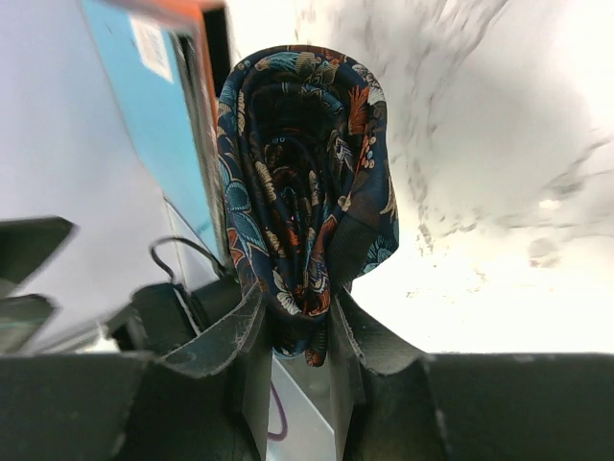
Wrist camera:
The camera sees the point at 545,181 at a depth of 14.3 cm.
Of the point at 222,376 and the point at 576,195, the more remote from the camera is the point at 576,195.
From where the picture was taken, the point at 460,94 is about 15.8 cm away.
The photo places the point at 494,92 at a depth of 14.6 cm.
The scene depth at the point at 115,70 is 46.7 cm.
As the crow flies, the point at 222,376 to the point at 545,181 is 14.2 cm.
